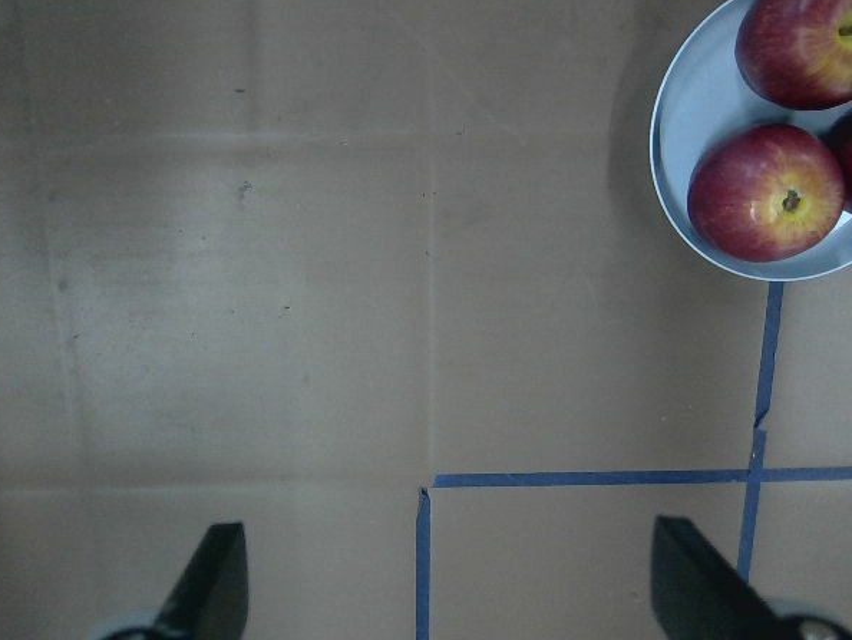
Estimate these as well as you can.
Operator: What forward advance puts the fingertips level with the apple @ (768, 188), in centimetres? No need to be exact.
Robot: approximately 21 centimetres
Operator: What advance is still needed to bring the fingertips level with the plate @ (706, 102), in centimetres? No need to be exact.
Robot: approximately 27 centimetres
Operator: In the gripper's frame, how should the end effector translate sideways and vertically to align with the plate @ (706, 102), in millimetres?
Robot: 180 millimetres right; 155 millimetres up
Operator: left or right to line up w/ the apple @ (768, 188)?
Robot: right
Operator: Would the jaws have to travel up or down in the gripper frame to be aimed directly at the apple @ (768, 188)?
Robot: up
